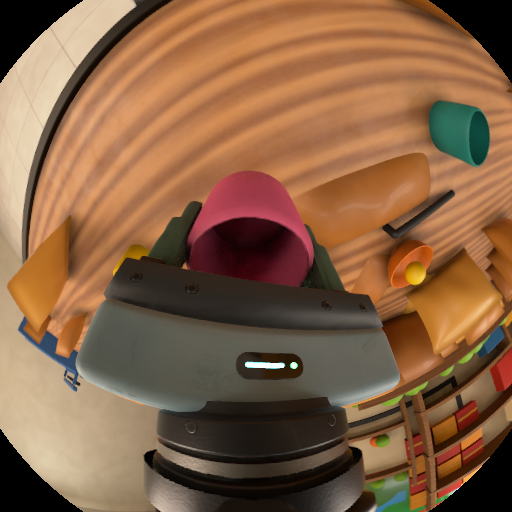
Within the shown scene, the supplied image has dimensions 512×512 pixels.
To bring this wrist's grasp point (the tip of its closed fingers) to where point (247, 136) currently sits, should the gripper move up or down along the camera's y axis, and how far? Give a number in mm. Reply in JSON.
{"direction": "up", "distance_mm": 119}

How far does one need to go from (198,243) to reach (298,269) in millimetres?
75

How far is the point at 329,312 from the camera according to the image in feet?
0.214

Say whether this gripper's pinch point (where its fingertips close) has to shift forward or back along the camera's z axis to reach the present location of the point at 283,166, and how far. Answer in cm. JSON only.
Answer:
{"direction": "forward", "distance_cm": 7.3}

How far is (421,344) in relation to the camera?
38.1 cm

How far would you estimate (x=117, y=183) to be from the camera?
0.217 meters

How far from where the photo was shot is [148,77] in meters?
0.127

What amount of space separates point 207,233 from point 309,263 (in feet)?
0.301

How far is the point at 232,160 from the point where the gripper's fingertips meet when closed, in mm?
118

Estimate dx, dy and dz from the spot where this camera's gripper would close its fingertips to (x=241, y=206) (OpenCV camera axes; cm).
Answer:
(-0.2, 0.4, -6.3)

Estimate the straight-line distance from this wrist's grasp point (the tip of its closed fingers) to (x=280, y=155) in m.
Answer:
0.124

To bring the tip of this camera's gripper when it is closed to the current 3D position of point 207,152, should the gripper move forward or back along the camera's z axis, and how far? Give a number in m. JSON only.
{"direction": "forward", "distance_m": 0.056}

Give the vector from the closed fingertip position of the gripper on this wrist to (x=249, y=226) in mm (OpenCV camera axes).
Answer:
(-1, 0, 22)

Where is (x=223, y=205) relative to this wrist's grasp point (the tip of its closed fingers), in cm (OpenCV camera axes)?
(-1.1, 0.2, -5.8)

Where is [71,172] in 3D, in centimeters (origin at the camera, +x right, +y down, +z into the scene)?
(-32.1, -14.5, 18.5)

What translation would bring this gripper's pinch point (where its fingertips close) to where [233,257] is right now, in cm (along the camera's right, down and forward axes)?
(-1.6, 2.9, 2.1)

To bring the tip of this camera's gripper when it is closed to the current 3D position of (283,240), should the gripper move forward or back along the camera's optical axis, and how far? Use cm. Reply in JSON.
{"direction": "forward", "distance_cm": 1.9}

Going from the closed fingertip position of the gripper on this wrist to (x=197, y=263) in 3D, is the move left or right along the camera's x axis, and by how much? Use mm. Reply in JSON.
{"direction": "left", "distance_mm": 36}

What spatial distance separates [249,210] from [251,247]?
4.03 inches

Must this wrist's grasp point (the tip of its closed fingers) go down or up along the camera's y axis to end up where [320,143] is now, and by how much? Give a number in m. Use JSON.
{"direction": "up", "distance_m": 0.118}
